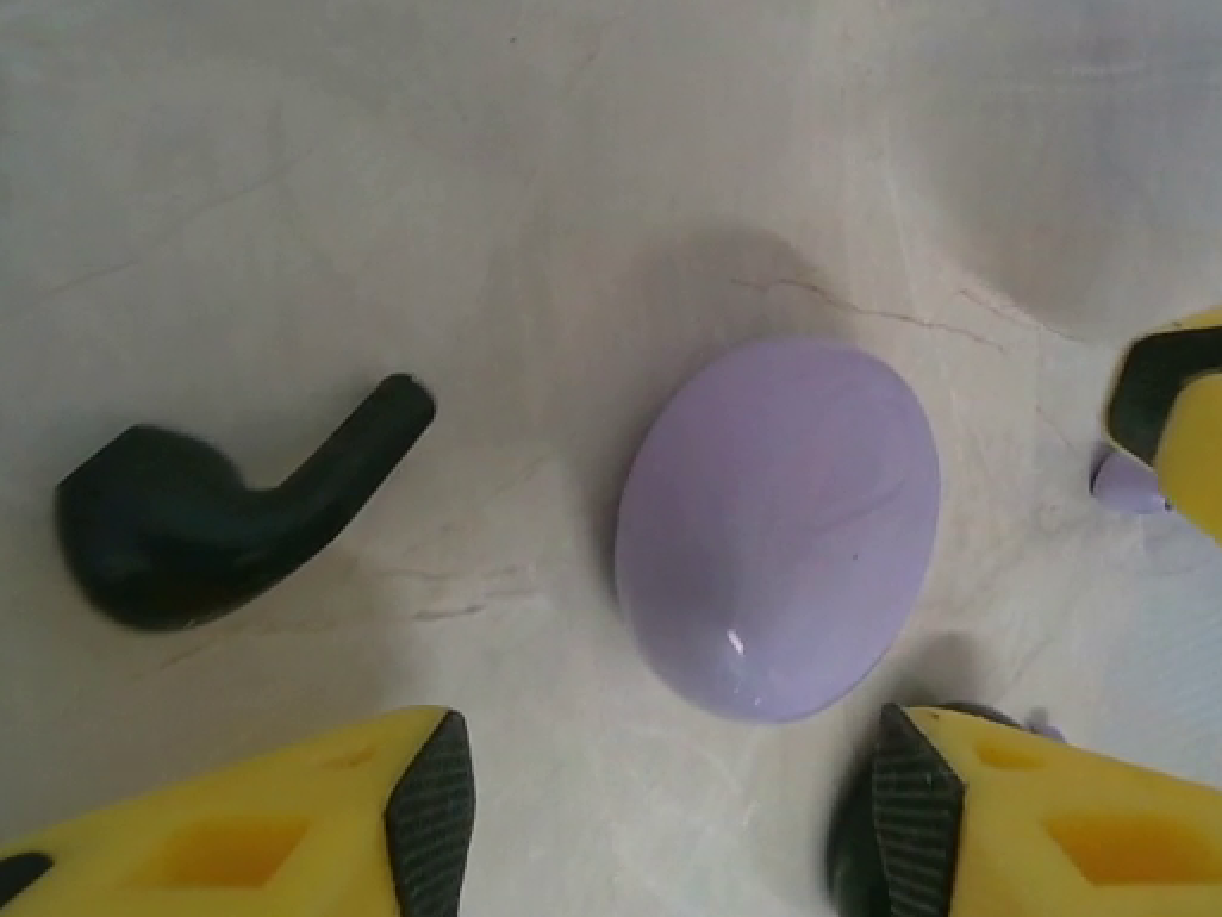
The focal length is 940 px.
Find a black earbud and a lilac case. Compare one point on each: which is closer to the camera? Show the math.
Black earbud: pixel (232, 508), depth ≈ 7.5 cm
Lilac case: pixel (777, 525), depth ≈ 10.9 cm
Comparison: 7.5 < 10.9
Answer: black earbud
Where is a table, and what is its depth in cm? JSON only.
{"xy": [398, 115], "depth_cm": 8.8}
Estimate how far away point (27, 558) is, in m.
0.07
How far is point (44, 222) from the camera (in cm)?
7.1
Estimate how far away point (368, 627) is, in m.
0.10
